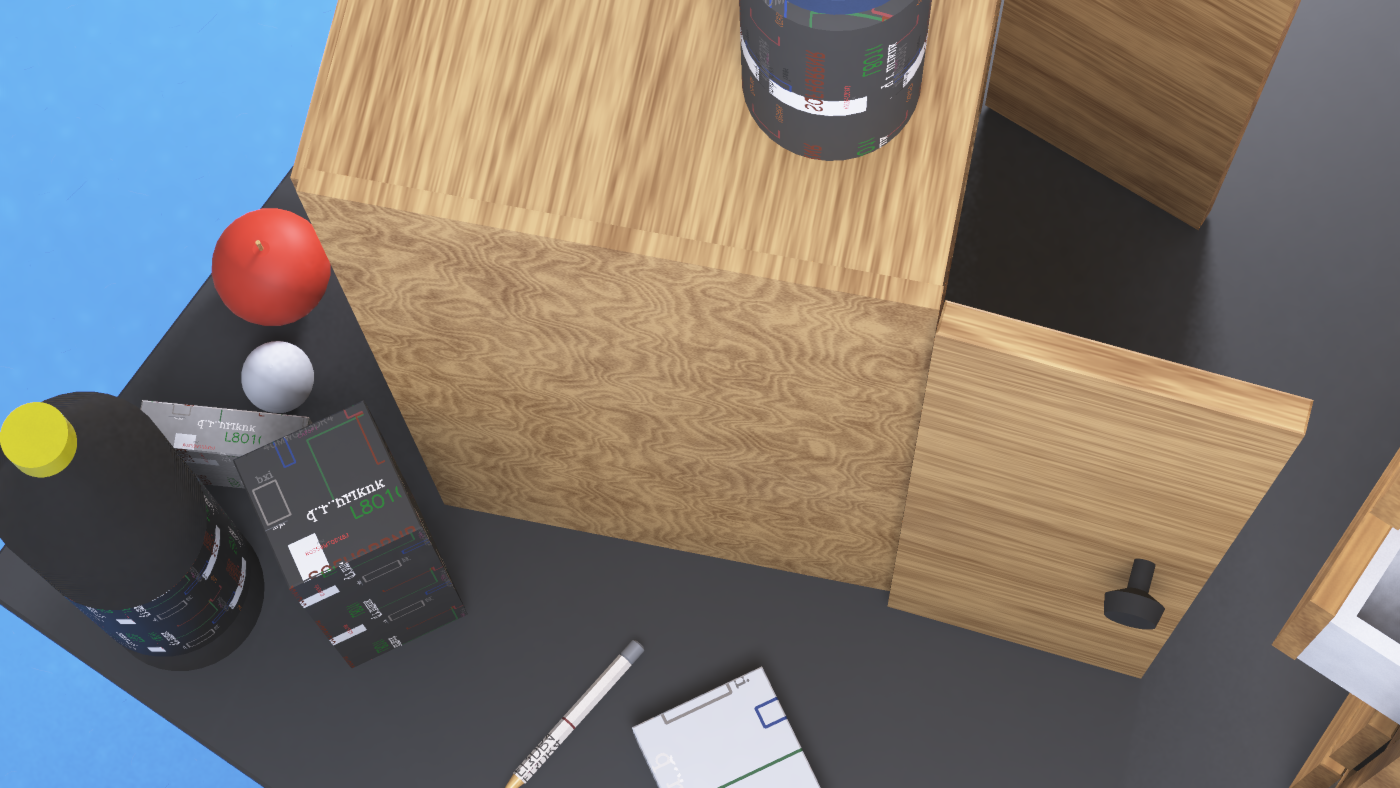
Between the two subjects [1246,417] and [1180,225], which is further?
[1180,225]

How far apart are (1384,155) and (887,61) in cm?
66.7

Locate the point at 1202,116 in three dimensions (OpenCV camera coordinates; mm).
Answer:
(259, -143, 1387)

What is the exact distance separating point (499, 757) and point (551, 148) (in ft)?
1.66

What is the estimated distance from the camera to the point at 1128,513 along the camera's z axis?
115.4 cm

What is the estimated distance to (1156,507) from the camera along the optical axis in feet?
3.72

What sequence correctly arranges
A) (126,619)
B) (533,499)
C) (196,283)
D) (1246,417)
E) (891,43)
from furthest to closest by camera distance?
(196,283), (533,499), (126,619), (1246,417), (891,43)

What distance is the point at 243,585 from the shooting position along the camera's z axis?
141.8 cm

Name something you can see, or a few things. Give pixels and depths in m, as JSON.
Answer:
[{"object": "ball", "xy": [277, 377], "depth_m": 1.467}, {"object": "bottle", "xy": [126, 530], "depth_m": 1.231}]

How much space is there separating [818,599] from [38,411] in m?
0.47

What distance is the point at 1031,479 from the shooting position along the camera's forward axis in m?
1.15

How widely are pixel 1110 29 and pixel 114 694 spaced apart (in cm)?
125.5

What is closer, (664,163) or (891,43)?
(891,43)

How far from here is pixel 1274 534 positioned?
4.806 feet

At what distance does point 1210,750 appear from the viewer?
1.43 metres

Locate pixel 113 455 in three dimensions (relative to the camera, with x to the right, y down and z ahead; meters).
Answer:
(-0.265, 0.028, 1.216)

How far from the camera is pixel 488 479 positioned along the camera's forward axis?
1.41 meters

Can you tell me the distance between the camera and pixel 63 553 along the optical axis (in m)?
1.23
